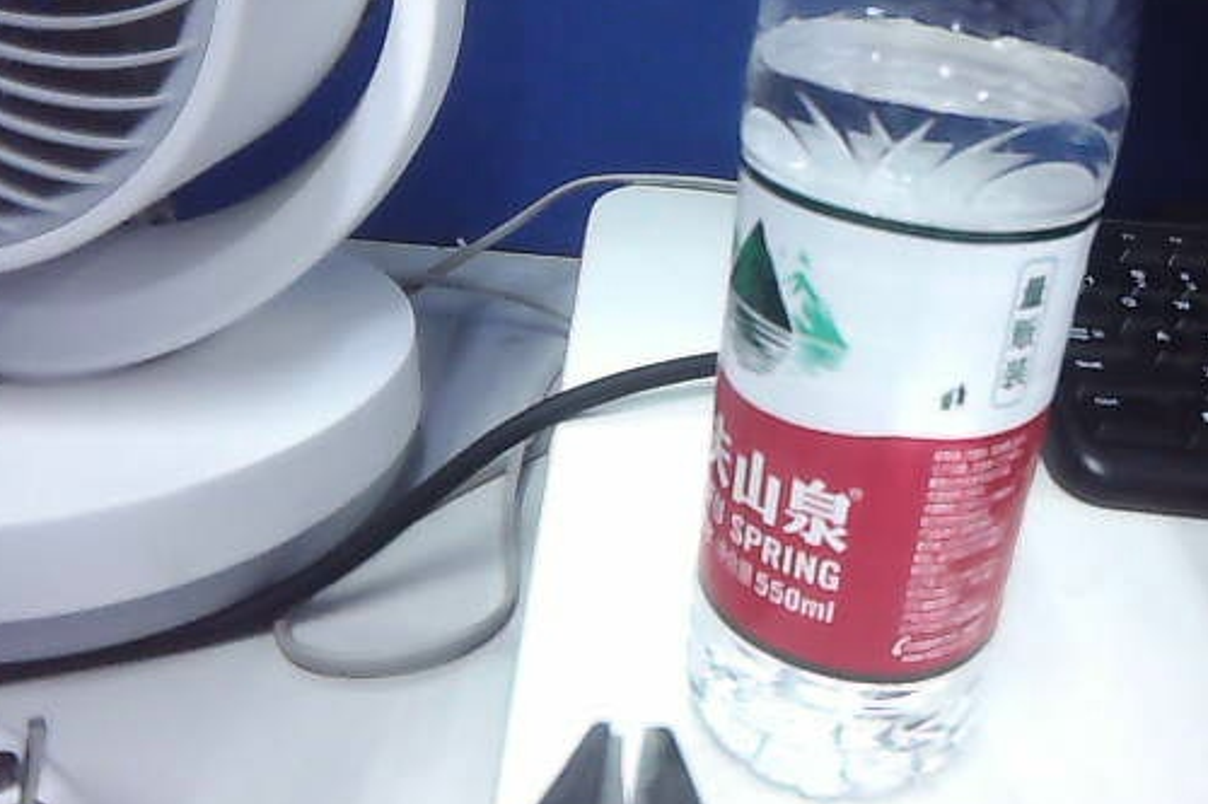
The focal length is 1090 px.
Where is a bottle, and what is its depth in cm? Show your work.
Location: (936, 119)
Edge pixels: (739, 224), (1083, 274)
Size in the image = sqrt((1083 - 739)^2 + (274 - 224)^2) = 348 px
Real size ≈ 5.8 cm
Distance from the camera = focal length * real size / size in the image = 1090 * 5.8 / 348 = 18.2 cm
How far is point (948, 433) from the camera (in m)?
0.18
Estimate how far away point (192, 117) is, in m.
0.26
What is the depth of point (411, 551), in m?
0.36
